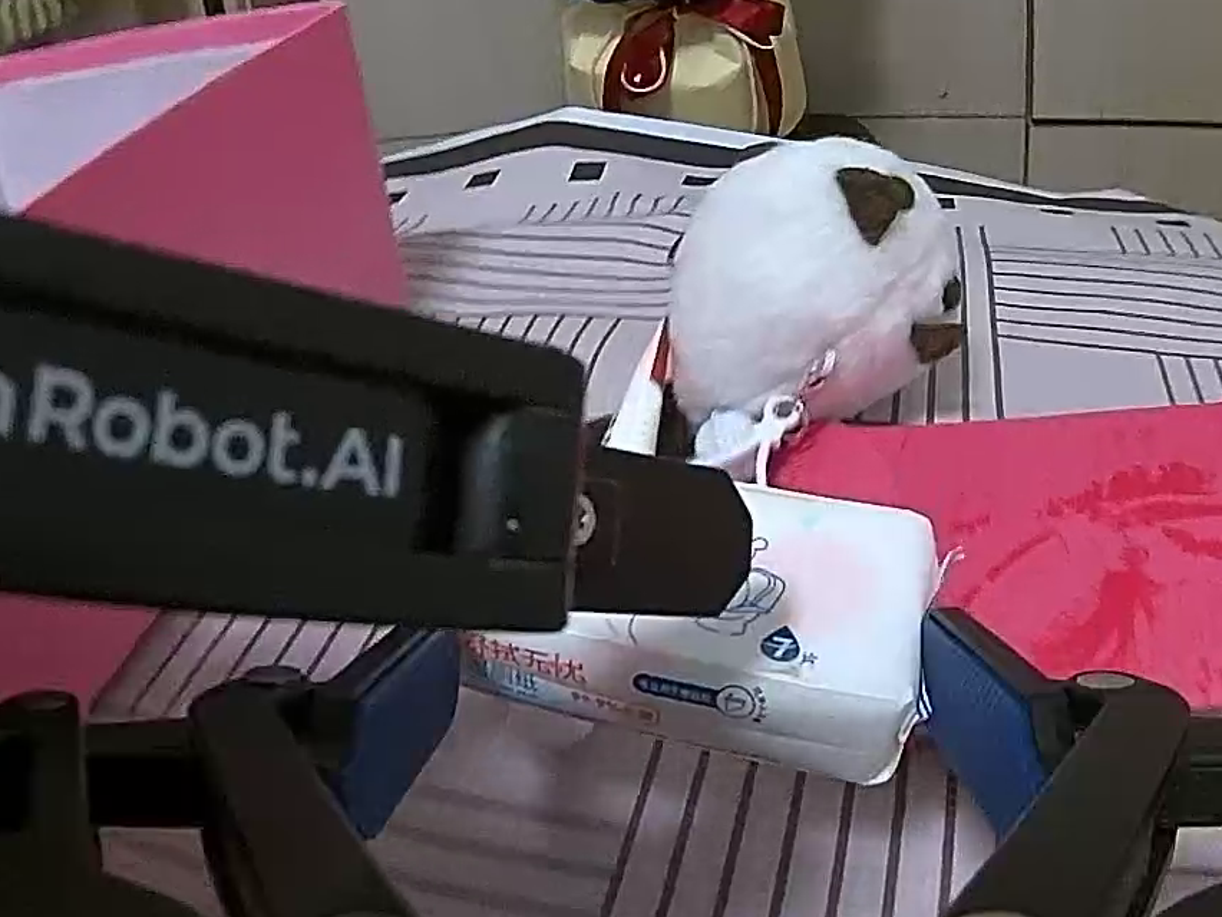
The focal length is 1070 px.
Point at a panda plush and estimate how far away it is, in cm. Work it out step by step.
Pixel: (816, 284)
Endpoints: (669, 347), (945, 220)
Span in pixels = sqrt((945 - 669)**2 + (347 - 220)**2) = 304 px
Actual span ~ 7.7 cm
Depth = focal length * actual span / span in pixels = 1070 * 7.7 / 304 = 27.1 cm
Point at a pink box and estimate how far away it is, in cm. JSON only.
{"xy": [220, 135], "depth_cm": 26.6}
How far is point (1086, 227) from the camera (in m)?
0.421
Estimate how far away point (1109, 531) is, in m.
0.211
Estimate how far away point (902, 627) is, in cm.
14.3
